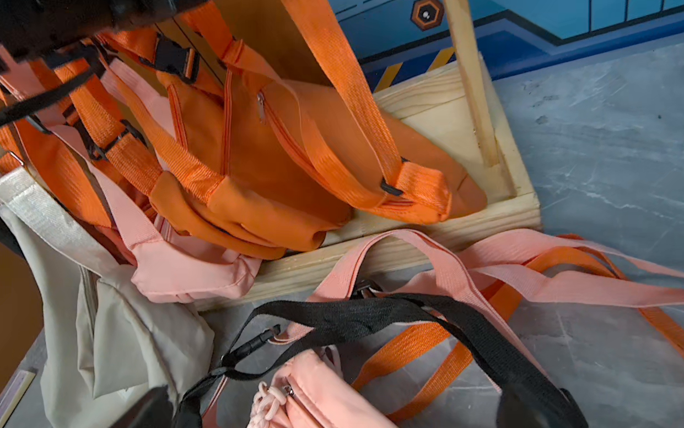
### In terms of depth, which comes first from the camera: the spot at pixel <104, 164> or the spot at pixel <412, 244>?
The spot at pixel <104, 164>

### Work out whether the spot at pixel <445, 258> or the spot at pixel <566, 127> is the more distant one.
The spot at pixel <566, 127>

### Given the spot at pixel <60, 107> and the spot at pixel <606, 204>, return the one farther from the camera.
The spot at pixel <606, 204>

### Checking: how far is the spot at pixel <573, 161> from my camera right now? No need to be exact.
~0.40 meters

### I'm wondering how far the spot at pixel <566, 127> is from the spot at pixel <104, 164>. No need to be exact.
~0.48 meters

